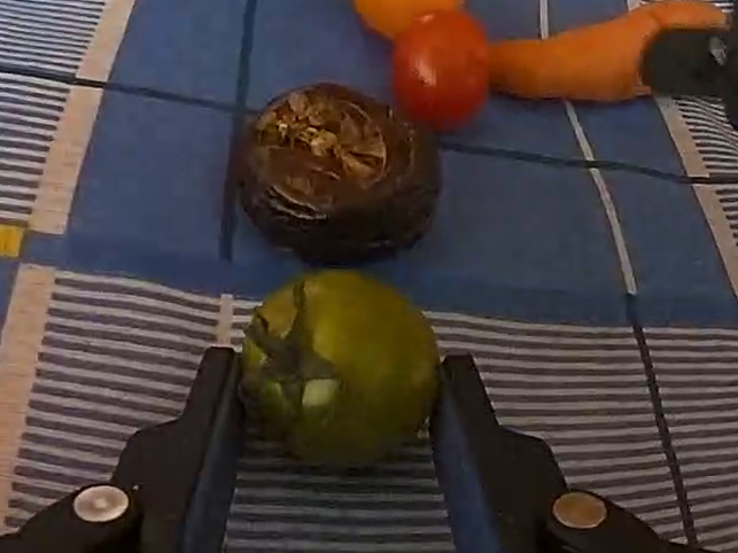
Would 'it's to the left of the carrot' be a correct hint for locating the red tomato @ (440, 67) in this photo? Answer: yes
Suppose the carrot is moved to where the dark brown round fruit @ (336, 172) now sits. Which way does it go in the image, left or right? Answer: left
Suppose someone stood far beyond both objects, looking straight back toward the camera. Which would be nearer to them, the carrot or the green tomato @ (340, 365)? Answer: the carrot
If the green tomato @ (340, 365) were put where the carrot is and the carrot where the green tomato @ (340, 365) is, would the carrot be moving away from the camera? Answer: no
